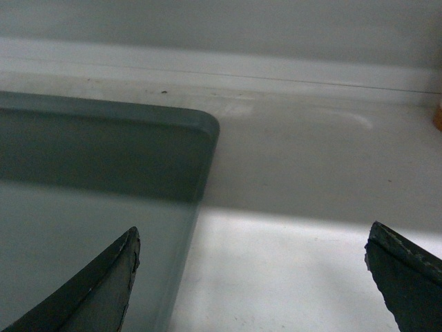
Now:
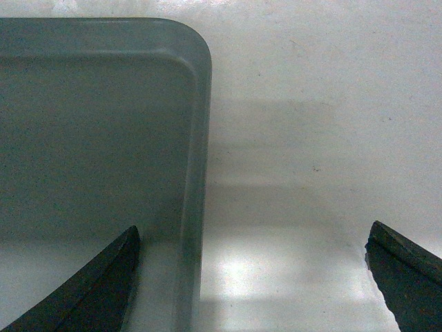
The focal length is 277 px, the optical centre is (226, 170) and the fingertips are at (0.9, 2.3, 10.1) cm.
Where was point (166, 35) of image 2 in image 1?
[199, 118]
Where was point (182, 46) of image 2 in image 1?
[205, 123]
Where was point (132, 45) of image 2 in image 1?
[182, 120]
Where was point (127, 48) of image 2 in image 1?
[179, 122]
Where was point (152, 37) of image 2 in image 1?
[192, 118]
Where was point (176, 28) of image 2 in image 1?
[204, 115]
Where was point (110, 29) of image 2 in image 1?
[176, 113]
